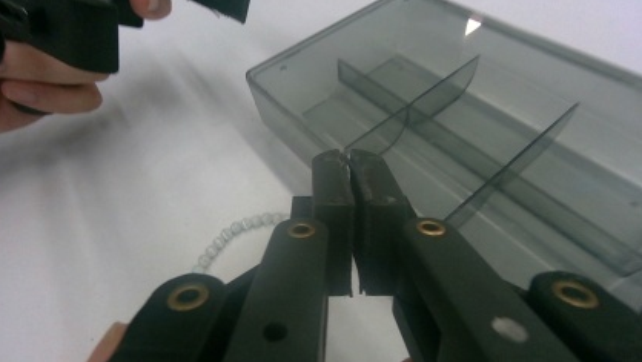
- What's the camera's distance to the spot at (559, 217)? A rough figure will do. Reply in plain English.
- That's 6 in.
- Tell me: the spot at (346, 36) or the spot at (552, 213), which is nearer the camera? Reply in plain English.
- That's the spot at (552, 213).
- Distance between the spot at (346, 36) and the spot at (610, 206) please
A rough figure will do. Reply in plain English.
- Just about 7 in.
